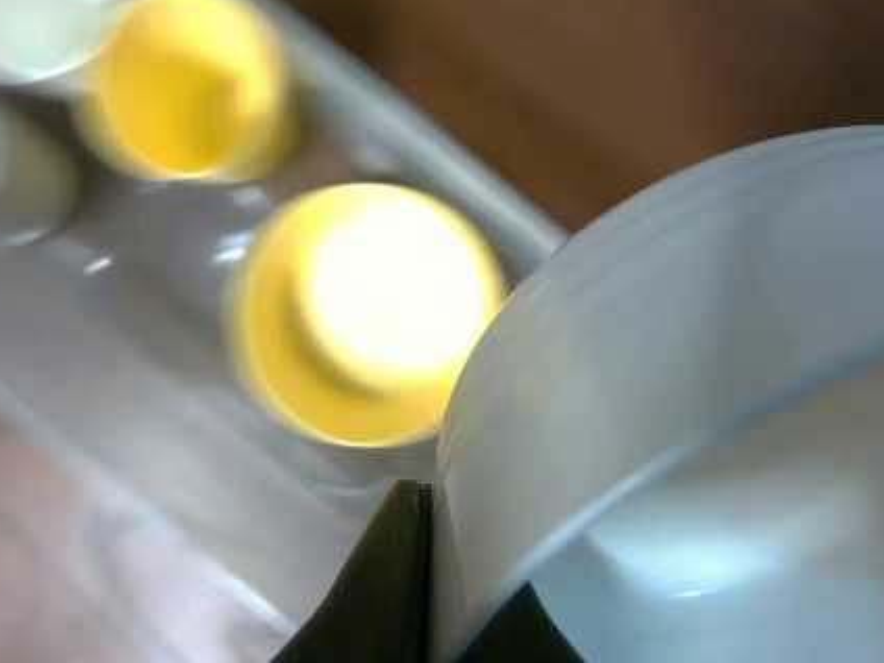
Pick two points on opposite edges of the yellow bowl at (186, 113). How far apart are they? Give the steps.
Actual size ≈ 8.0 cm
Opposite edges: (88, 83), (286, 83)
Size in the image = 286 - 88 = 198 px
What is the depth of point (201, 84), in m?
0.318
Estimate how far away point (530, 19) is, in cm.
35.7
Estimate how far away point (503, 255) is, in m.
0.356
